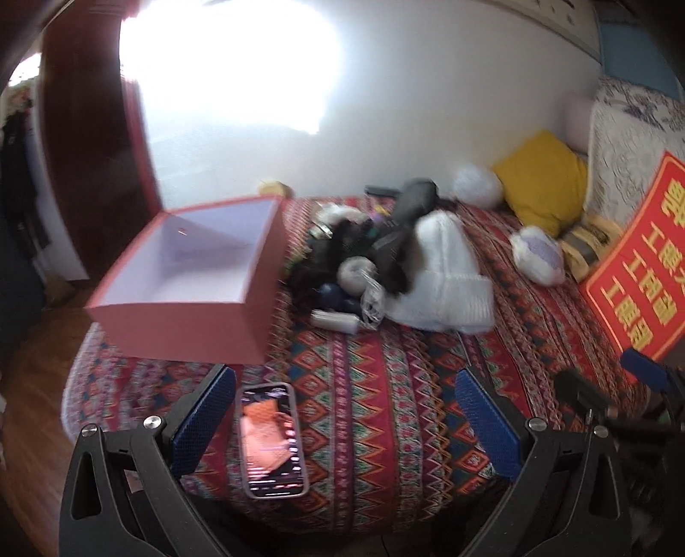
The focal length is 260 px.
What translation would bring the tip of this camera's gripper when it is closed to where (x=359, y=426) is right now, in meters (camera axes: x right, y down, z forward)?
(0.021, 0.129, 0.157)

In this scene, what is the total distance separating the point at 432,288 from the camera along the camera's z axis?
0.360m

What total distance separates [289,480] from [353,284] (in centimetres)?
28.9

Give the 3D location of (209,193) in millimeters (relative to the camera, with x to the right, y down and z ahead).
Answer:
(-502, -369, 864)

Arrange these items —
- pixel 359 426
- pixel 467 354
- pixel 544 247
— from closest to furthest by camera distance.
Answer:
1. pixel 359 426
2. pixel 467 354
3. pixel 544 247

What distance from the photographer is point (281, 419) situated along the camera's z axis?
0.288m

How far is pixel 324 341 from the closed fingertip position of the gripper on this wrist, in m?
0.259

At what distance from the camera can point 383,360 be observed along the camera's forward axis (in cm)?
35.7

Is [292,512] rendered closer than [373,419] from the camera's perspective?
Yes

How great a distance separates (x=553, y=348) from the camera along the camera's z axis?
1.154ft

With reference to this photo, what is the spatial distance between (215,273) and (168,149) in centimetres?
66.1

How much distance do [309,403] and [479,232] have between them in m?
0.619

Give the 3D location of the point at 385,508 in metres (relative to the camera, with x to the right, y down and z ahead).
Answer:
(0.048, 0.237, 0.213)

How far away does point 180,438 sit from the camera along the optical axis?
0.062 m

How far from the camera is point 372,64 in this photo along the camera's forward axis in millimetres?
589

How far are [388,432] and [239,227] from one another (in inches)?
19.95

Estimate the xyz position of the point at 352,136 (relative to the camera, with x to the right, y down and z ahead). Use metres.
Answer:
(0.035, -0.499, 0.752)

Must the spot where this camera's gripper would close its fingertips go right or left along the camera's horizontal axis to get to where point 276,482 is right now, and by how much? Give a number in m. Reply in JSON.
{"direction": "left", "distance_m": 0.072}

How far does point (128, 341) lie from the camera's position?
32.2cm

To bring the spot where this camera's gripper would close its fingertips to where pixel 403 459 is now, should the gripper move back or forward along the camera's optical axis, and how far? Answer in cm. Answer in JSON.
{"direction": "forward", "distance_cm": 12.4}

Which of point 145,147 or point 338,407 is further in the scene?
point 145,147

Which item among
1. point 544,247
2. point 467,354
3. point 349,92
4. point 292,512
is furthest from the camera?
point 349,92

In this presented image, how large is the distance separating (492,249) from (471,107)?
1.706ft

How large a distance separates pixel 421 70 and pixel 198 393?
940mm

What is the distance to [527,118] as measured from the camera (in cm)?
63.3

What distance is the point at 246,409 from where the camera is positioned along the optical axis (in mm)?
295

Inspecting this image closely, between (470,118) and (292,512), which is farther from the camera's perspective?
(470,118)
